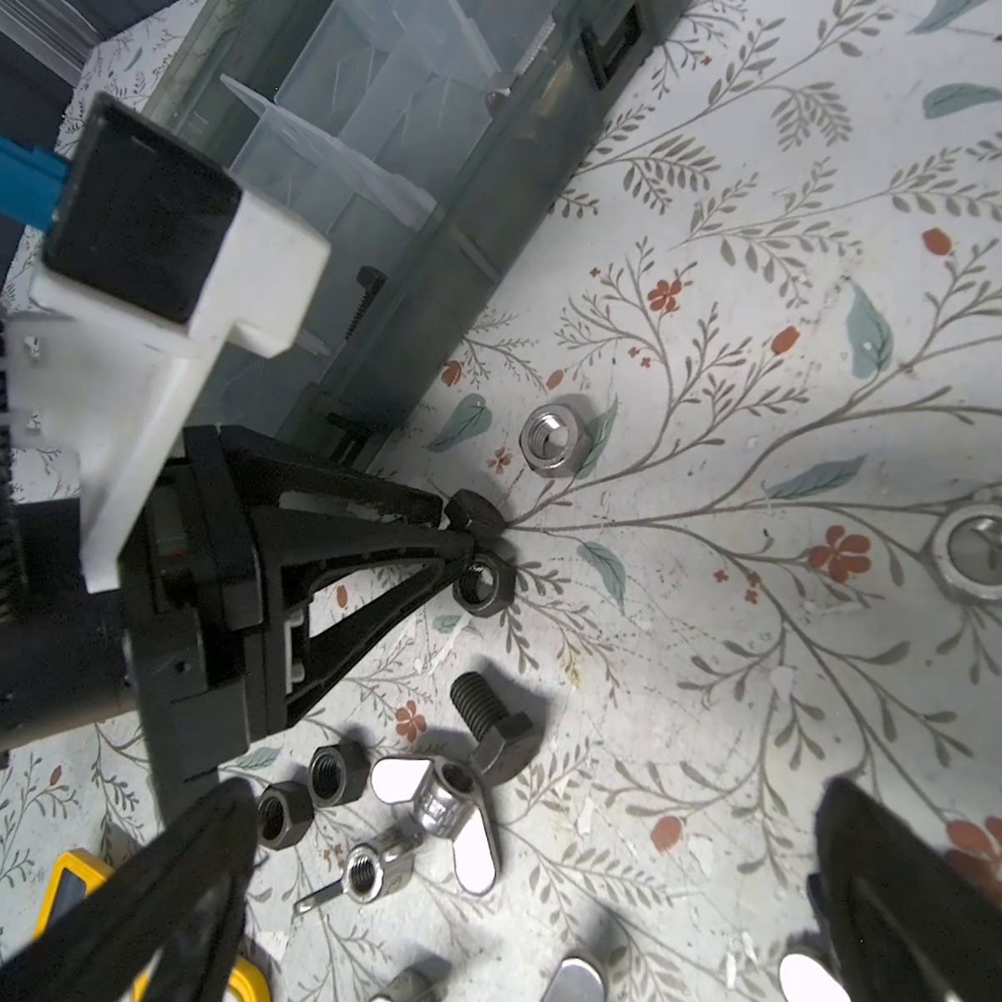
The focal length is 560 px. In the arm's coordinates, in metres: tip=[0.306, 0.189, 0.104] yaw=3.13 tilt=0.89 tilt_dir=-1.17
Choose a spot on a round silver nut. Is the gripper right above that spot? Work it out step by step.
Round silver nut: at (553, 440)
Going straight down, the gripper lands at: (667, 754)
Error right in the image: about -0.035 m
Error up in the image: about 0.105 m
Image right, in the arm's axes = (cos(yaw), sin(yaw)) = (cos(3.13), sin(3.13)) = (-1.000, 0.012)
Image up, in the arm's axes = (-sin(yaw), cos(yaw)) = (-0.012, -1.000)
Move = error right * image right + error up * image up = -0.035 * (-1.000, 0.012) + 0.105 * (-0.012, -1.000) = (0.034, -0.105) m
New position = tip + move = (0.306, 0.189) + (0.034, -0.105) = (0.340, 0.084) m
Length of the move = sqrt(0.034^2 + (-0.105)^2) = 0.110 m
Lined up (within 0.02 m)? 0.110 >= 0.02, so no
